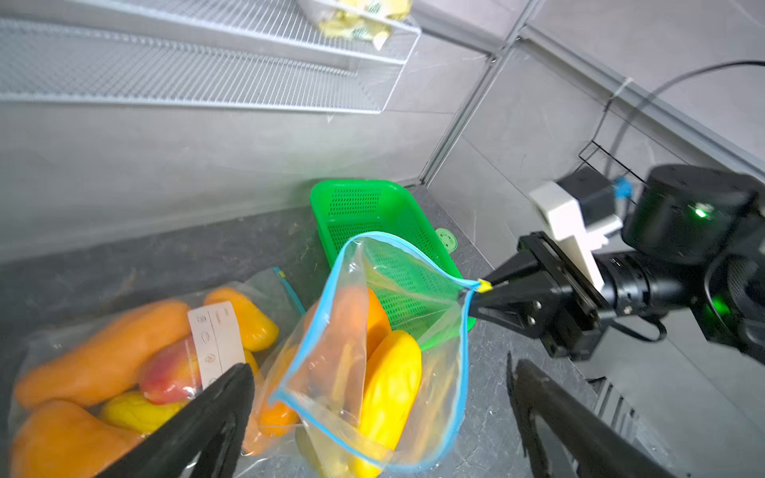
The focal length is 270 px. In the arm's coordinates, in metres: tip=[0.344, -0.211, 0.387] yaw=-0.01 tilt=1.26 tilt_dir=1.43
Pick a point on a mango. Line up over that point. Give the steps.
Mango: at (389, 381)
Where the gripper would land: (269, 470)
Offset right in the picture ≈ 0.069 m
Offset up in the picture ≈ 0.046 m
Picture right, in the arm's axes = (cos(yaw), sin(yaw)) = (cos(-0.01), sin(-0.01)) = (1.000, -0.010)
Picture up, in the arm's axes = (-sin(yaw), cos(yaw)) = (0.010, 1.000)
Move = offset right × picture right + offset up × picture up = 0.069 × (1.000, -0.010) + 0.046 × (0.010, 1.000) = (0.069, 0.045) m
Goal = tip + move = (0.344, -0.211) + (0.069, 0.045) = (0.413, -0.166) m
Length of the move = √(0.069² + 0.045²) = 0.082 m
Lined up before the move (within 0.02 m)? 0.082 ≥ 0.02, so no
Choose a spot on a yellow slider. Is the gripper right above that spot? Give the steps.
Yellow slider: at (483, 285)
Where the gripper would land: (269, 470)
Offset right in the picture ≈ 0.127 m
Offset up in the picture ≈ 0.105 m
Picture right, in the arm's axes = (cos(yaw), sin(yaw)) = (cos(-0.01), sin(-0.01)) = (1.000, -0.010)
Picture up, in the arm's axes = (-sin(yaw), cos(yaw)) = (0.010, 1.000)
Move = offset right × picture right + offset up × picture up = 0.127 × (1.000, -0.010) + 0.105 × (0.010, 1.000) = (0.128, 0.104) m
Goal = tip + move = (0.344, -0.211) + (0.128, 0.104) = (0.472, -0.107) m
Length of the move = √(0.128² + 0.104²) = 0.165 m
Lined up (within 0.02 m)? 0.165 ≥ 0.02, so no
